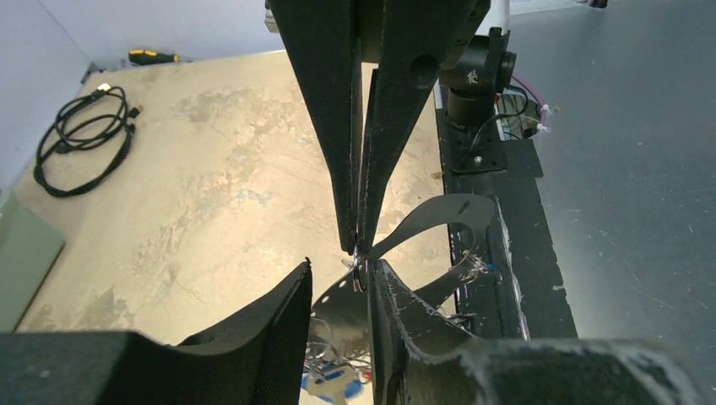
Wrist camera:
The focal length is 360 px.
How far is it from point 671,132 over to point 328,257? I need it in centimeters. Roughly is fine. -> 47 cm
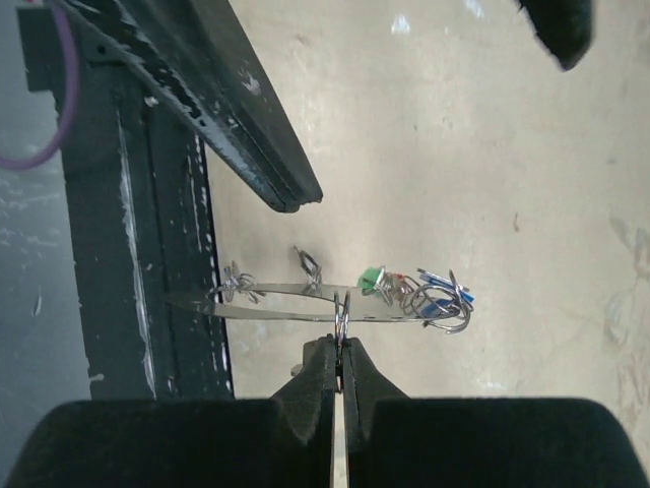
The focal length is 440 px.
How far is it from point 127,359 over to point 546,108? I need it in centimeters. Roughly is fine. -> 43 cm
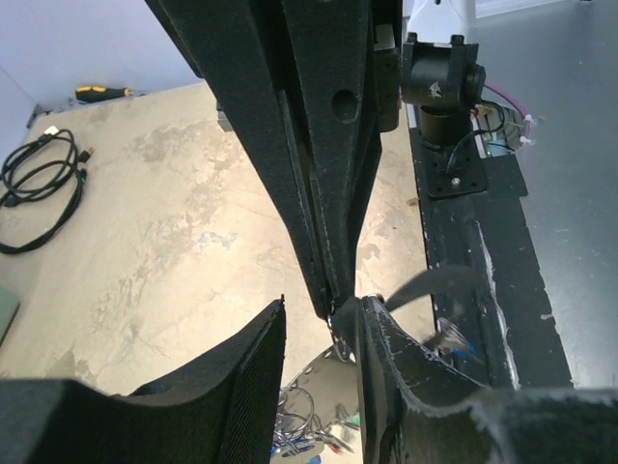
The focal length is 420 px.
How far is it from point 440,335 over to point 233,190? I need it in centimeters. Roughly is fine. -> 35 cm
